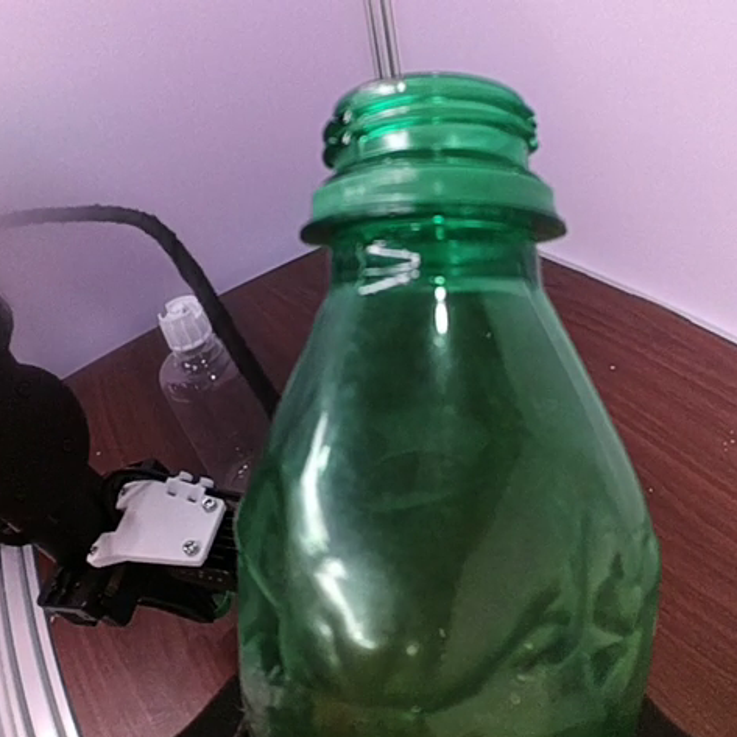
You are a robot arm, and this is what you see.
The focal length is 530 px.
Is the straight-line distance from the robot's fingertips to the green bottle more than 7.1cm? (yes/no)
no
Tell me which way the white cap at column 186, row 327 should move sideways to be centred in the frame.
right
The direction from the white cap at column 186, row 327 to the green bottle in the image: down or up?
down
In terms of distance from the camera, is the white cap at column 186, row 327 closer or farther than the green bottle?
farther
